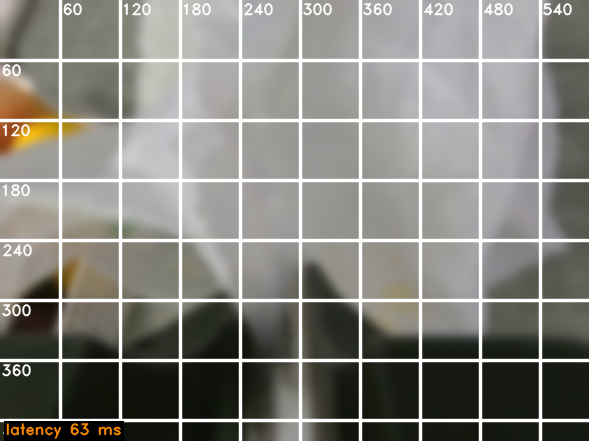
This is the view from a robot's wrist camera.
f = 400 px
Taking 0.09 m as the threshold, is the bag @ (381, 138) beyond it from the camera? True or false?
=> True.
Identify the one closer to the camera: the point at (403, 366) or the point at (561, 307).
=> The point at (403, 366), it seems.
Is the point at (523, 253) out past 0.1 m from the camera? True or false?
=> True.
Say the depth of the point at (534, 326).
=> Somewhere near 0.246 m.
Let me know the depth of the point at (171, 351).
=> Depth: 0.067 m.
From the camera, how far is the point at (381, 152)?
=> Maybe 0.204 m.
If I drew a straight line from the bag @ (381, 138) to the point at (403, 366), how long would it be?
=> They're about 0.186 m apart.
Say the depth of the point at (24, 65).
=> The camera is 0.527 m from the point at (24, 65).
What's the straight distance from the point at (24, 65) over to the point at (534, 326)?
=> Just about 0.641 m.
